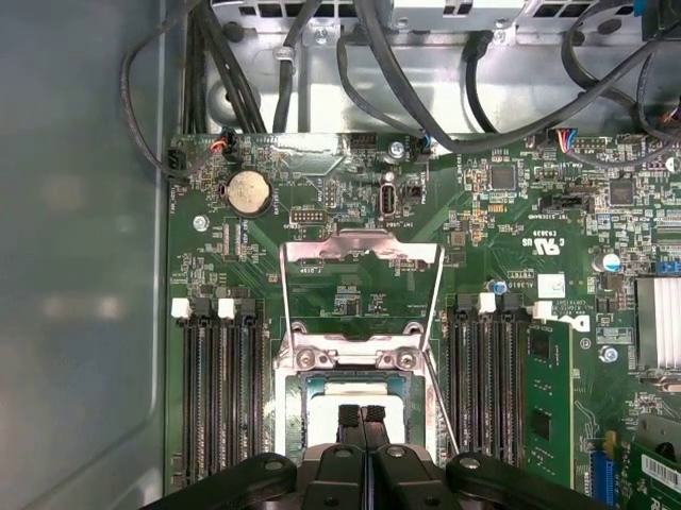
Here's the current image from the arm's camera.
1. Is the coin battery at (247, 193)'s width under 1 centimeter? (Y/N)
N.
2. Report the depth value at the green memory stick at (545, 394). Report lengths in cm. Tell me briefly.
Measured from the camera, the green memory stick at (545, 394) is 17.9 centimeters away.
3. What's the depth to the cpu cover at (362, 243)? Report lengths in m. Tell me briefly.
The cpu cover at (362, 243) appears at a camera distance of 0.201 meters.
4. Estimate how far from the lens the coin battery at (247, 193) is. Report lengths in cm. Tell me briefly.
The coin battery at (247, 193) lies at roughly 19.8 centimeters from the camera.
